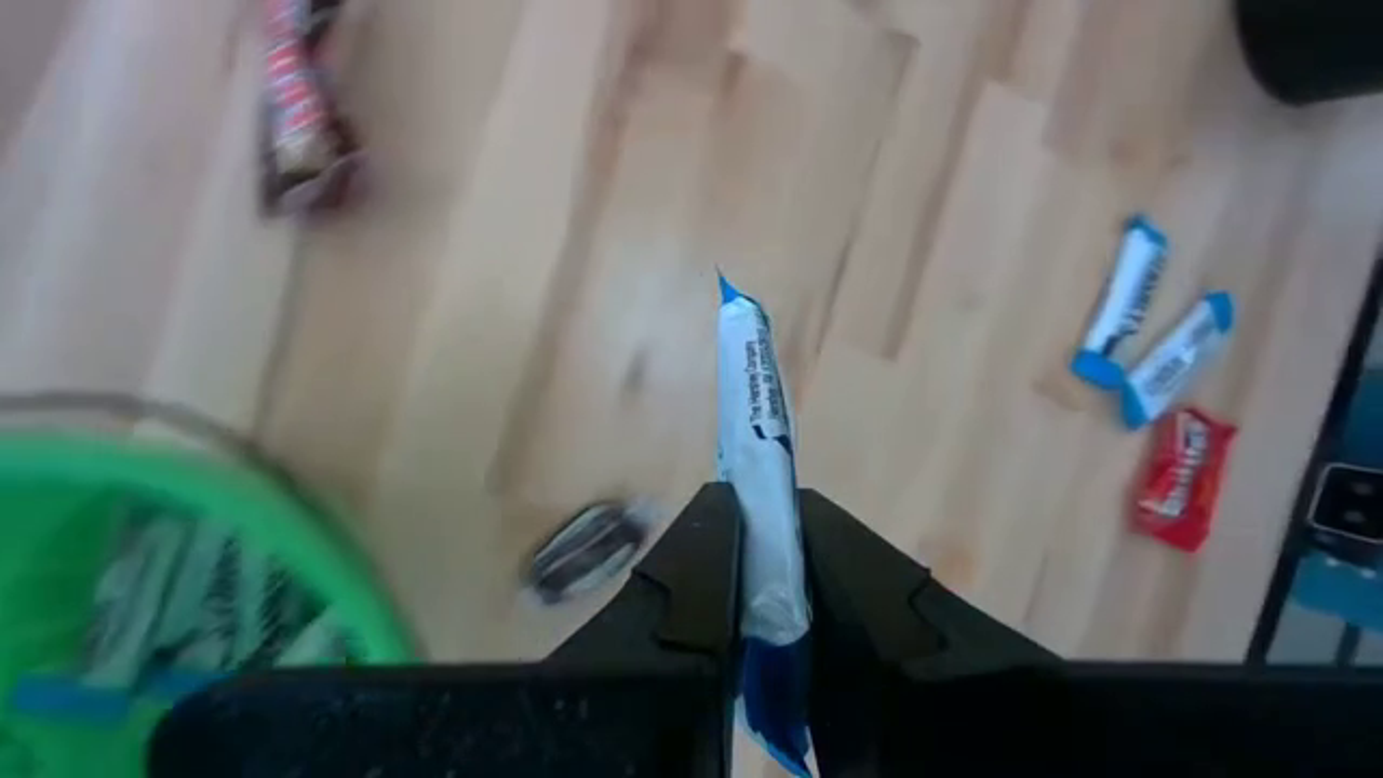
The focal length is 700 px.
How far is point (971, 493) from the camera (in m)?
0.376
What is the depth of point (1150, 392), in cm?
39.3
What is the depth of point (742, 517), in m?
0.091
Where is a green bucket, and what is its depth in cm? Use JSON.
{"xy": [65, 467], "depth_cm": 14.6}
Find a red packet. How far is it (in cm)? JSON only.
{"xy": [1178, 489], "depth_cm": 40.1}
